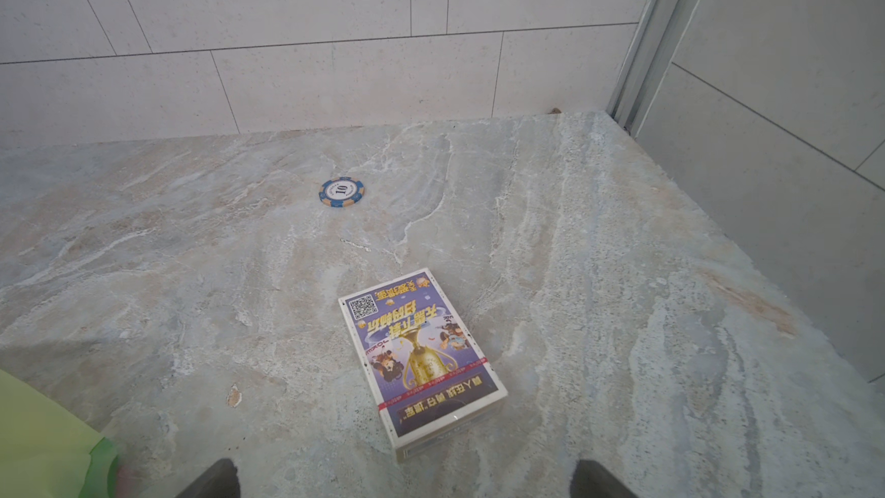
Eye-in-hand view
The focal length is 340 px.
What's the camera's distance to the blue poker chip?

30.8 centimeters

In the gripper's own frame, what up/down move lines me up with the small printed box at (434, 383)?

Down: 3.0 centimeters

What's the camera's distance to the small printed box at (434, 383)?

16.7 centimeters

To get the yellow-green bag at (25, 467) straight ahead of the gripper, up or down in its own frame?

Down

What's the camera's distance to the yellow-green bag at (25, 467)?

13.4 centimeters

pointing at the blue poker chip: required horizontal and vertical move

Left: 5.8 centimeters, then up: 1.6 centimeters

